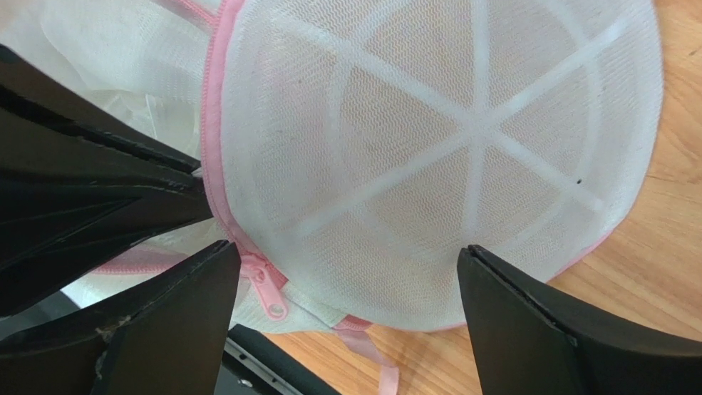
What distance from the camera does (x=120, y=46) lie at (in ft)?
0.57

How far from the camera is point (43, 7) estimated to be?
0.580ft

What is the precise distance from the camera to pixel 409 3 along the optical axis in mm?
131

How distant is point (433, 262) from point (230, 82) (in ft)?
0.29

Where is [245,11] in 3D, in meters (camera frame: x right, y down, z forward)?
(-0.030, -0.053, 0.131)

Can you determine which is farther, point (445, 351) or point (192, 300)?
point (445, 351)

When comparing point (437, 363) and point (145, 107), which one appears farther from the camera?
point (437, 363)

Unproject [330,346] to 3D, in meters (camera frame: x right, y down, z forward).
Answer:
(-0.010, 0.073, 0.224)

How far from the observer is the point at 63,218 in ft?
0.40

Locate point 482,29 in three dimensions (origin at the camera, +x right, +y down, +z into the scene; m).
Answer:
(0.039, -0.049, 0.136)

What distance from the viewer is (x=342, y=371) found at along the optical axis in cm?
22.3

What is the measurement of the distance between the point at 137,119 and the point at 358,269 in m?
0.11

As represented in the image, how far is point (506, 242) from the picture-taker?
160 millimetres

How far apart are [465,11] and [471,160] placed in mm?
45

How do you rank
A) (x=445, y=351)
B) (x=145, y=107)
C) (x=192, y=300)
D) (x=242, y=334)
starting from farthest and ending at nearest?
(x=242, y=334)
(x=445, y=351)
(x=145, y=107)
(x=192, y=300)

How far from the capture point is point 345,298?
0.16 m

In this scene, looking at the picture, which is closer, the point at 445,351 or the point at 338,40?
the point at 338,40

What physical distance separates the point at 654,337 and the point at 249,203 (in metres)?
0.11

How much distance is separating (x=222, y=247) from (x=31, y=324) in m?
0.23

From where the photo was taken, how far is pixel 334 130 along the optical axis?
13.9 cm

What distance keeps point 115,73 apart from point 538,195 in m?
0.17

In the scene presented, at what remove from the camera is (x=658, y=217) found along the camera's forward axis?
0.17m

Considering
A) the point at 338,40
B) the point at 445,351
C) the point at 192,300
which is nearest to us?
the point at 192,300
